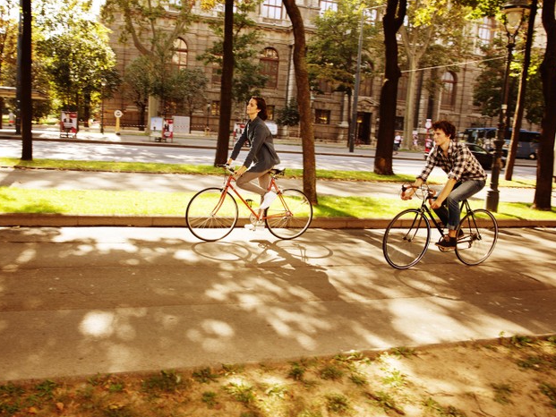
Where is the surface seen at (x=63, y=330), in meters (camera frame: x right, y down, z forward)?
(-1.72, 0.98, 3.71)

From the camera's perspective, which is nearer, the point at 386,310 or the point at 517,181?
the point at 386,310

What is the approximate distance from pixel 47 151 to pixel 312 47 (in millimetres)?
29236

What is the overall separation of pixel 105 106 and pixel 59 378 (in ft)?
148

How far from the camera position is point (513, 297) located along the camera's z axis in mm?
5703

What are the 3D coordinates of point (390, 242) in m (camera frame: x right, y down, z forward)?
(1.50, 0.46, 6.42)

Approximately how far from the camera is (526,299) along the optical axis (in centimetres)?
568

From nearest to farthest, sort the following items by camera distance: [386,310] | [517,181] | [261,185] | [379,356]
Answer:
[379,356] → [386,310] → [261,185] → [517,181]

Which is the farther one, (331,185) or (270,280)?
(331,185)

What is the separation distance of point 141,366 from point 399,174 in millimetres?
15956

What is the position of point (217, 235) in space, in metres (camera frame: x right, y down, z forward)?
(-0.93, 0.41, 7.15)

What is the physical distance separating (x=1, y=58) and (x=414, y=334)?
1467 inches

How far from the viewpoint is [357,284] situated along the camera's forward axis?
5.62m

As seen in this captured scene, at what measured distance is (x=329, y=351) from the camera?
3778 mm

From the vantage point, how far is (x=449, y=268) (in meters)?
6.74

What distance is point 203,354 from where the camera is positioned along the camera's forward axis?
3.51m

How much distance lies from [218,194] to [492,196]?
7.18 metres

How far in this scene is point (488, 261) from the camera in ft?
24.0

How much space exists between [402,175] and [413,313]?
13.5 metres

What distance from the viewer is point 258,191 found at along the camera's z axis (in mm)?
7163

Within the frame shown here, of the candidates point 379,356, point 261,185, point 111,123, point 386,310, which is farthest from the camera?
point 111,123

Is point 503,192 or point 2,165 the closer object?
point 2,165

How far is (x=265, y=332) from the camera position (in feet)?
13.2
